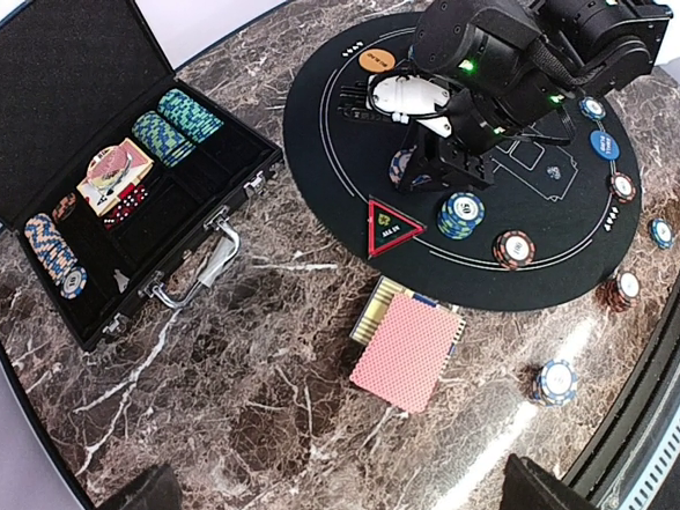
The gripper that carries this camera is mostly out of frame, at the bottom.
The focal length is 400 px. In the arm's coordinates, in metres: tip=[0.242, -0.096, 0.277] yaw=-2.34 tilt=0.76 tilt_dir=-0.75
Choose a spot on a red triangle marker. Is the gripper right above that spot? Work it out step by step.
Red triangle marker: at (393, 228)
Spot straight below the gripper: (343, 436)
Offset right in the picture ≈ 0.056 m
Offset up in the picture ≈ 0.201 m
Picture right, in the arm's axes = (cos(yaw), sin(yaw)) = (cos(-2.34), sin(-2.34)) = (-0.696, -0.718)
Picture up, in the arm's axes = (-sin(yaw), cos(yaw)) = (0.718, -0.696)
Move = offset right × picture right + offset up × picture up = 0.056 × (-0.696, -0.718) + 0.201 × (0.718, -0.696) = (0.105, -0.180) m
Target = tip + move = (0.242, -0.096) + (0.105, -0.180) = (0.347, -0.276) m
Length of the move = √(0.105² + (-0.180)²) = 0.208 m
Lined up (within 0.02 m)? 0.208 ≥ 0.02, so no
